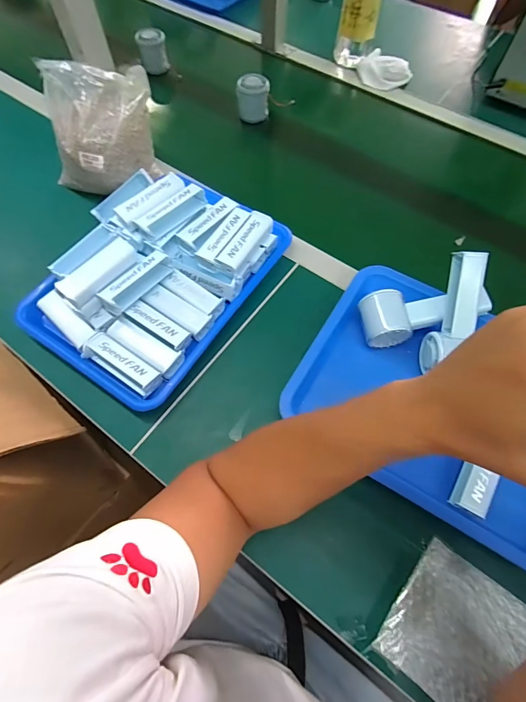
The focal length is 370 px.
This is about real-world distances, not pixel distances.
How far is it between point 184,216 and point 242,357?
0.704ft

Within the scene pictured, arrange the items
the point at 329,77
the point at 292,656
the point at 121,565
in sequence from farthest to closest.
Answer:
the point at 329,77
the point at 292,656
the point at 121,565

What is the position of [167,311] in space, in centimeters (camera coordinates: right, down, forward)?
(-12.6, -5.3, 48.8)

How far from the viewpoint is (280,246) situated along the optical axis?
0.536 m

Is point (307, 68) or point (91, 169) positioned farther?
point (307, 68)

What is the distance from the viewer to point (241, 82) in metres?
0.665

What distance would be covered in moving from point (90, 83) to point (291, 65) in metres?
0.548

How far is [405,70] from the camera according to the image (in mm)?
745

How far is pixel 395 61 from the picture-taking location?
75.3 cm

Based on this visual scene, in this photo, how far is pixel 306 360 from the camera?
451 millimetres

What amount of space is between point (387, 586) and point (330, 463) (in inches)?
7.93

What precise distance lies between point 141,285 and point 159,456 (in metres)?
0.225

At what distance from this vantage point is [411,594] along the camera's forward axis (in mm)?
373

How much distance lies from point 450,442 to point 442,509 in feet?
0.765

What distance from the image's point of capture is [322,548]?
40.3cm

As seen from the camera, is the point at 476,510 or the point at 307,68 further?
the point at 307,68

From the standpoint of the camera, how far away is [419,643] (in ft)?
1.160

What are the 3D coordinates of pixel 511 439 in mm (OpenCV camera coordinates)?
(119, 43, 177)

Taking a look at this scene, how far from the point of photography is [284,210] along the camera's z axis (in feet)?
3.650

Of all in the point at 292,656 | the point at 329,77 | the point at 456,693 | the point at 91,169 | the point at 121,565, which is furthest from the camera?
the point at 329,77

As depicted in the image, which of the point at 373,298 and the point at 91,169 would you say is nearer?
the point at 373,298

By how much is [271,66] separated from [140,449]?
0.924 meters

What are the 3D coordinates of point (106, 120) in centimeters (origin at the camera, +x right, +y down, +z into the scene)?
(-22.7, -33.4, 53.5)
